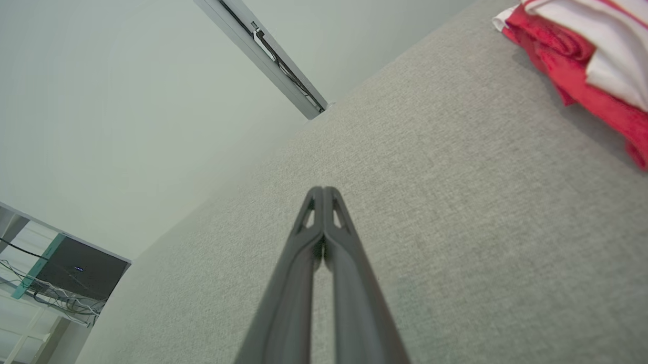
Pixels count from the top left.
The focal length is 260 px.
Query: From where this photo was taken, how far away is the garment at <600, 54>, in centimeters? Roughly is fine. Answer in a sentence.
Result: From the lens, the garment at <600, 54> is about 12 centimeters away.
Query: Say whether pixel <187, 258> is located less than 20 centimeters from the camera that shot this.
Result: No
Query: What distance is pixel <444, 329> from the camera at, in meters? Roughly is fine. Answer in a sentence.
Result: From where the picture was taken, pixel <444, 329> is about 0.12 meters away.
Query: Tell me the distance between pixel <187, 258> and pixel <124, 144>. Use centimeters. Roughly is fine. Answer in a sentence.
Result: The straight-line distance between pixel <187, 258> and pixel <124, 144> is 54 centimeters.
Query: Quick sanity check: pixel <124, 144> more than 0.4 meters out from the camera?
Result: Yes
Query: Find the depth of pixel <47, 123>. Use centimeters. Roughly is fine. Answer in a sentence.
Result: In this image, the depth of pixel <47, 123> is roughly 66 centimeters.
